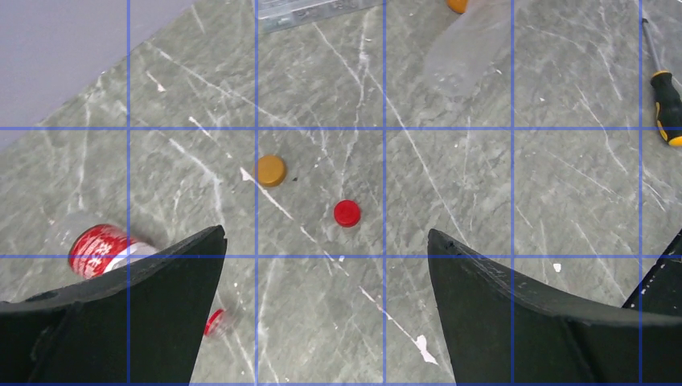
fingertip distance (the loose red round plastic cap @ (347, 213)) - 26 cm.
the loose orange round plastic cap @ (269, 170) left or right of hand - Left.
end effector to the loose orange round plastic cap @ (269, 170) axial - 22 cm.
